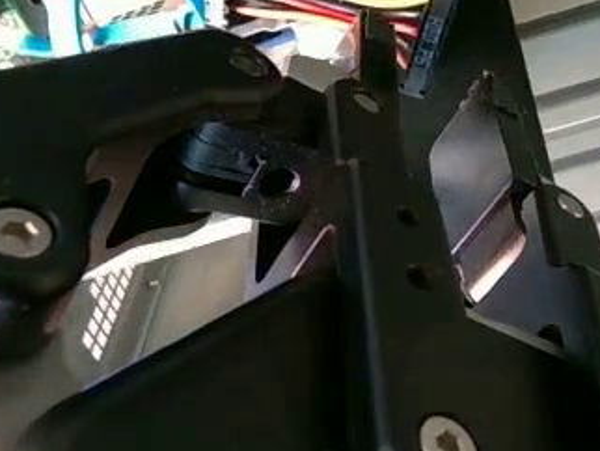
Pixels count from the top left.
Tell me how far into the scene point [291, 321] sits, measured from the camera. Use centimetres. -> 8.0
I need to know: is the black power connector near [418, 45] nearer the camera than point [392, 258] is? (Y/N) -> N
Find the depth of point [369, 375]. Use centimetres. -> 7.1
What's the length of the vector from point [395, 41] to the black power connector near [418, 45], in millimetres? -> 10
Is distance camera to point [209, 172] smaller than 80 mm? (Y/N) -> N
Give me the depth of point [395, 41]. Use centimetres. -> 13.7
